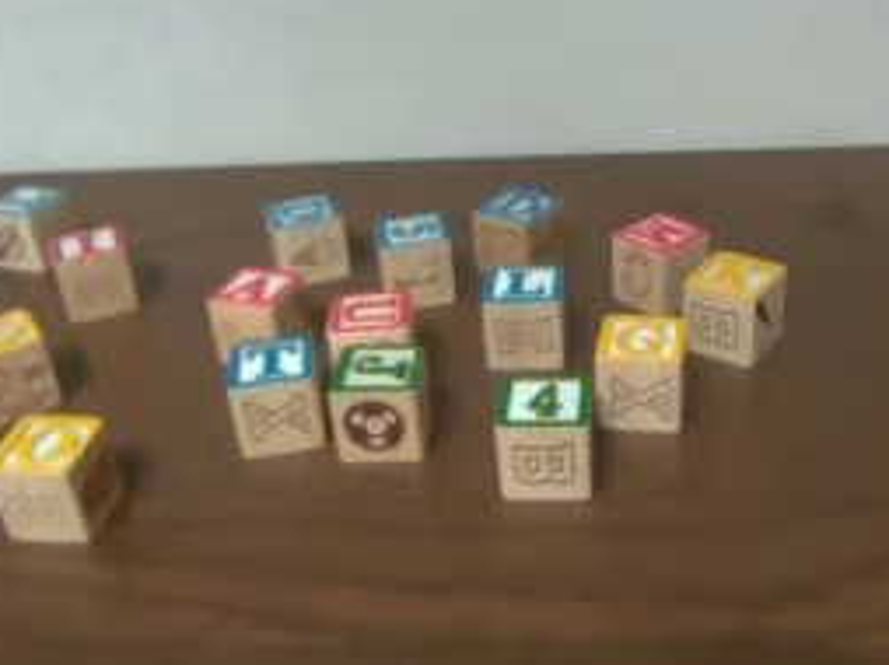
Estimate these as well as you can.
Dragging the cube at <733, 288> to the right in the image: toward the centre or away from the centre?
away from the centre
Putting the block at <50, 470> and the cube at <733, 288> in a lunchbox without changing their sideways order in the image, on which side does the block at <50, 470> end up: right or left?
left
